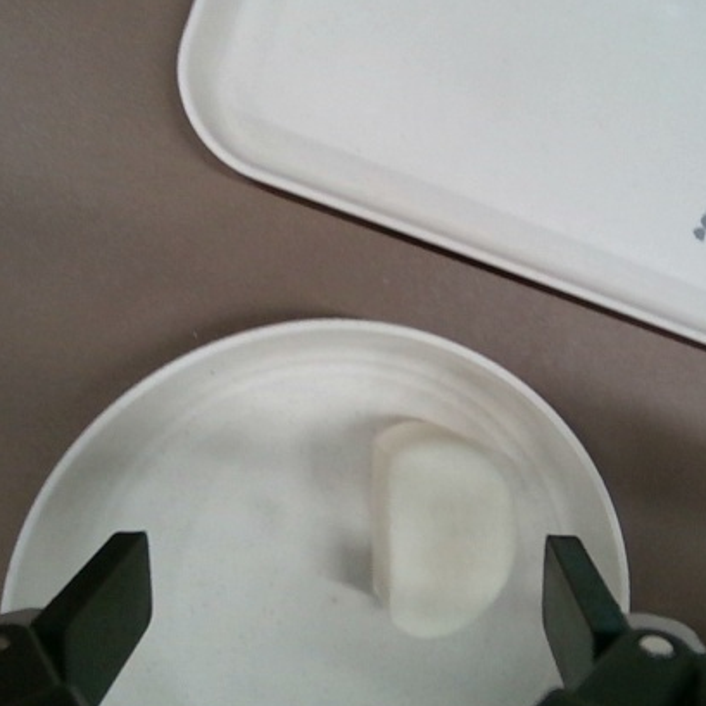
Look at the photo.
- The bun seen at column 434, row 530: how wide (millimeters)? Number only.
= 48
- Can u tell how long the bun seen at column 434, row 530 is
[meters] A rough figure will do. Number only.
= 0.07
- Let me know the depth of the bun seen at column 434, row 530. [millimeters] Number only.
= 218
